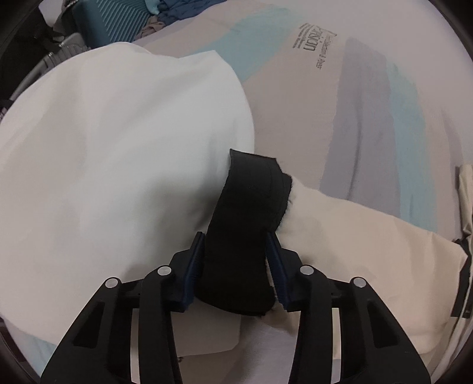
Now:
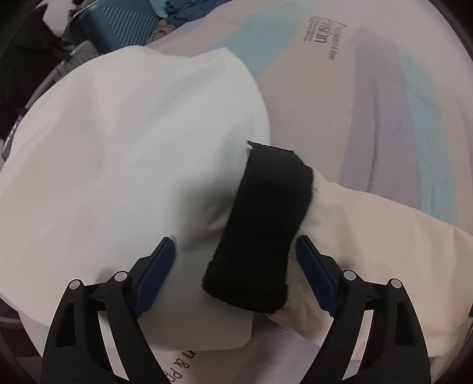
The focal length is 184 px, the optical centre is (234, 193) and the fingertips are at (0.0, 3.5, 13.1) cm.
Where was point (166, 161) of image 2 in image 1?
[149, 164]
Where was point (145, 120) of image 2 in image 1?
[128, 121]
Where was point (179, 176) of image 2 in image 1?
[162, 180]
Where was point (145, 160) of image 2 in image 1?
[127, 163]
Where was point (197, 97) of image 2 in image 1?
[183, 99]
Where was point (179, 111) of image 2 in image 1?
[164, 113]
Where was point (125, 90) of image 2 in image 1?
[110, 88]
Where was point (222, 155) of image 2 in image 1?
[206, 158]
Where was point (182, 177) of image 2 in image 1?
[165, 179]
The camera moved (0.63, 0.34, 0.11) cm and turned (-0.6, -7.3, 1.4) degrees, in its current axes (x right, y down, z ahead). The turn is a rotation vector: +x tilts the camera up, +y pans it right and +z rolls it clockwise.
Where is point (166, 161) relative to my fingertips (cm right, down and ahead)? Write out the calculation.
Same point in image 1: (149, 164)
Lens distortion: too large to triangulate
Depth ≈ 13.9 cm
Right of the camera ≈ -5.5 cm
Down from the camera ≈ -2.6 cm
Offset = (right, down, depth) - fingertips = (-5.5, -2.6, 13.9) - (0.0, 3.5, 13.1) = (-5.5, -6.1, 0.8) cm
Would closing now pinch that exact spot? no
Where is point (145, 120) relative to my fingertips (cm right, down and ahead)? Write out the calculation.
Same point in image 1: (128, 121)
Lens distortion: too large to triangulate
Depth ≈ 14.8 cm
Right of the camera ≈ -8.4 cm
Down from the camera ≈ -6.8 cm
Offset = (right, down, depth) - fingertips = (-8.4, -6.8, 14.8) - (0.0, 3.5, 13.1) = (-8.4, -10.3, 1.7) cm
Would closing now pinch that exact spot? no
